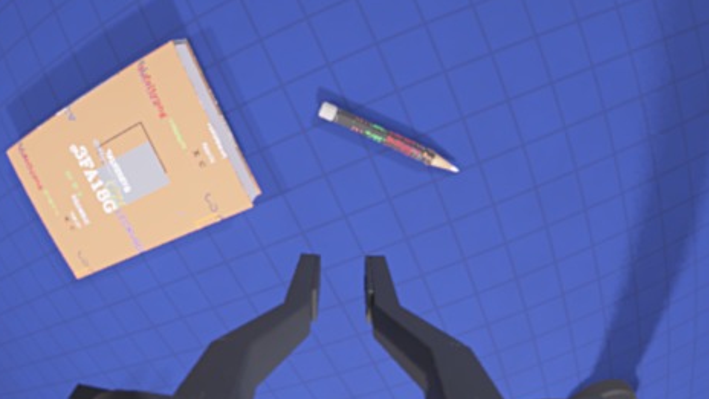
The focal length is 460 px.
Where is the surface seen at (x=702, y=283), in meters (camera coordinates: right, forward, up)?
(0.337, 0.352, -0.083)

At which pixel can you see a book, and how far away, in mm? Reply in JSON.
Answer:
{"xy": [135, 162], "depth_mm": 299}

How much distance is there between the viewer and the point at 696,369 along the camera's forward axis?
1.292 ft

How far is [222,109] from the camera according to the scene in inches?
12.19

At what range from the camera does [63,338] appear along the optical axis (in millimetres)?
401

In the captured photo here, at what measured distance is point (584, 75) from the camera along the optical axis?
0.291 m

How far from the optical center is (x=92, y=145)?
0.969ft

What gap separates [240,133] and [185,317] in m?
0.177

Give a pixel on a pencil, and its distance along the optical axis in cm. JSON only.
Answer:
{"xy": [382, 136], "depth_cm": 30.4}

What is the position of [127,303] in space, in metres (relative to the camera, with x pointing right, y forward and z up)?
(-0.206, 0.377, -0.096)

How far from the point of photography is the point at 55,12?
0.928 ft

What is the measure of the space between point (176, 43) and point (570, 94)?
0.274 metres

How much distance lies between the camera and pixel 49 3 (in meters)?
0.280

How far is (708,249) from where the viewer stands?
1.111 ft
